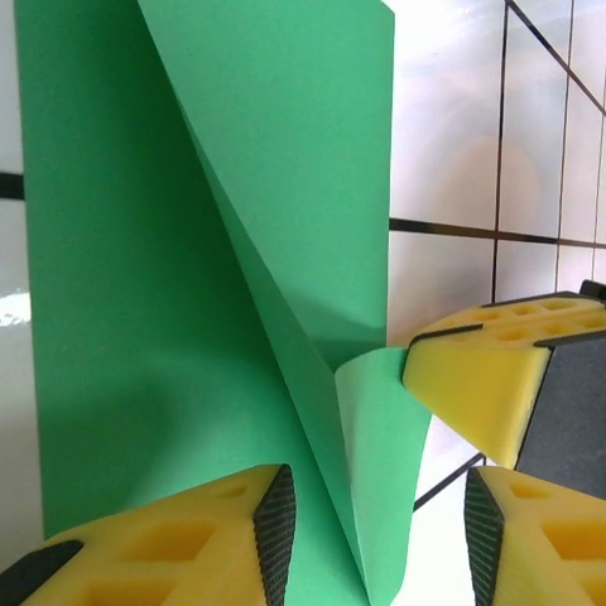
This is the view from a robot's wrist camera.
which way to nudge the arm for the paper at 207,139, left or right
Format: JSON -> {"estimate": "left"}
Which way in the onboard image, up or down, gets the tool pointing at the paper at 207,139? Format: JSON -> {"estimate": "up"}
